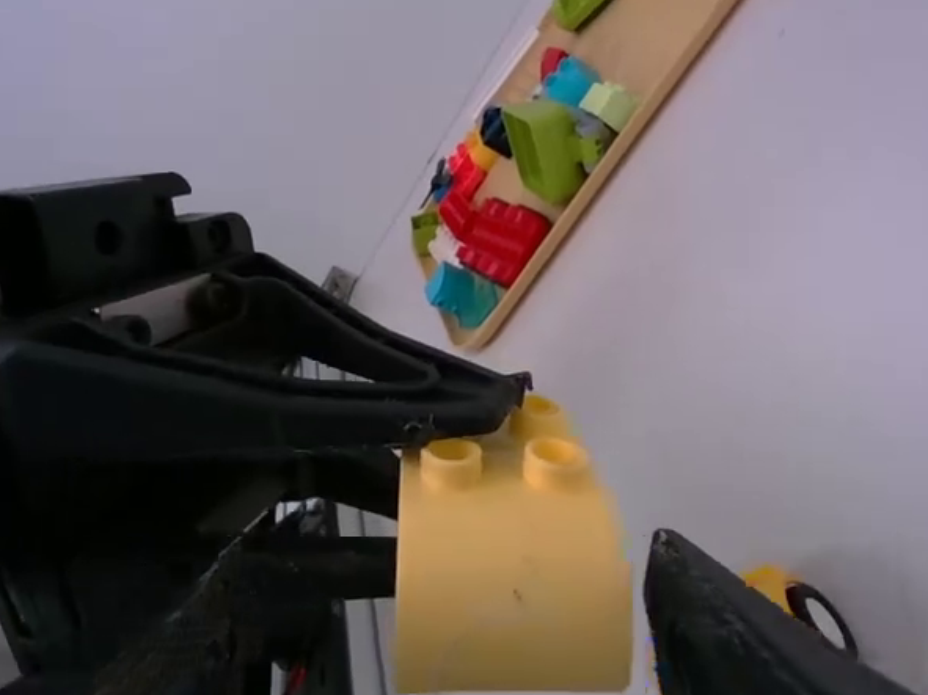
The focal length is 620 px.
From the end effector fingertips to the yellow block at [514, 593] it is 0.7 inches.
